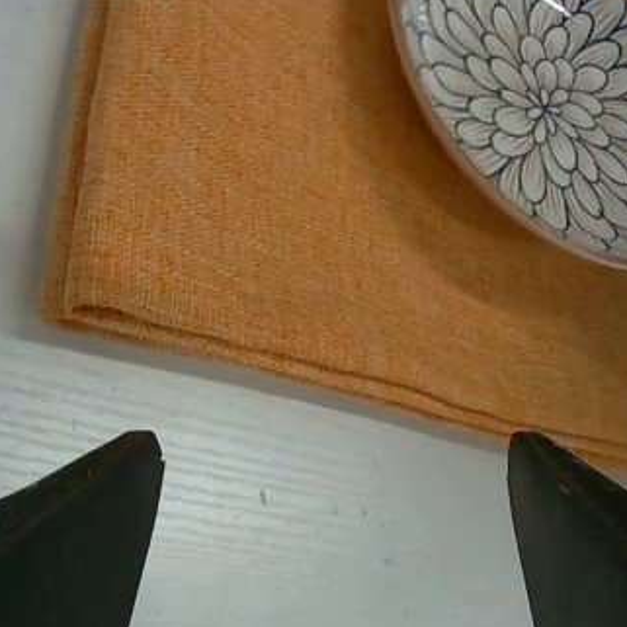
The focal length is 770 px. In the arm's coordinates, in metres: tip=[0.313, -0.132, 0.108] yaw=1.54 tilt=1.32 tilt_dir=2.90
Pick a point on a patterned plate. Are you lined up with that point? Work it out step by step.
Patterned plate: pixel (567, 86)
Where the gripper would land if lowered vertically: (136, 518)
Error right in the image ≈ 0.198 m
Error up in the image ≈ 0.240 m
Image right, in the arm's axes = (cos(yaw), sin(yaw)) = (cos(1.54), sin(1.54)) = (0.031, 1.000)
Image up, in the arm's axes = (-sin(yaw), cos(yaw)) = (-1.000, 0.031)
Move = error right × image right + error up × image up = 0.198 × (0.031, 1.000) + 0.240 × (-1.000, 0.031) = (-0.234, 0.205) m
New position = tip + move = (0.313, -0.132) + (-0.234, 0.205) = (0.079, 0.073) m
Length of the move = √((-0.234)² + 0.205²) = 0.311 m
Lined up (within 0.02 m)? 0.311 ≥ 0.02, so no
